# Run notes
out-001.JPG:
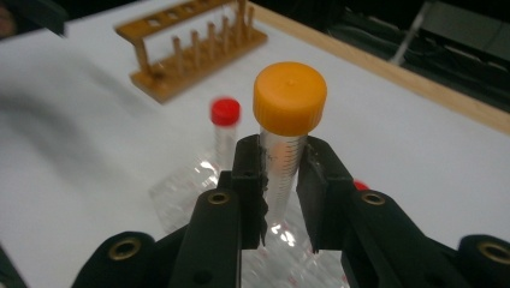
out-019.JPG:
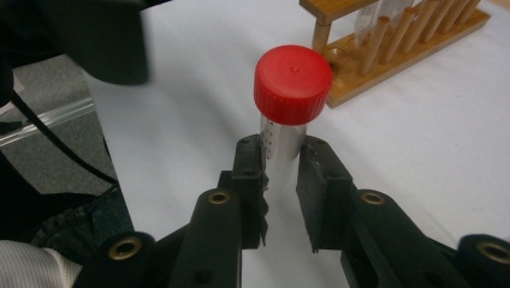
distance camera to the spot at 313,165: 0.08 metres
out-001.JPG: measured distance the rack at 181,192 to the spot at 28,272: 0.15 metres
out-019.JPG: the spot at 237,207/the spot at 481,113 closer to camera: the spot at 237,207
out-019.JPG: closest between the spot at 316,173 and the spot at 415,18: the spot at 316,173
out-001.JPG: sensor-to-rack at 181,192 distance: 0.19 metres
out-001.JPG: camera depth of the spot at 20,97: 0.34 metres
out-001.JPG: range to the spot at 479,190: 0.30 metres
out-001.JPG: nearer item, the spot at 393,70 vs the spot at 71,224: the spot at 71,224
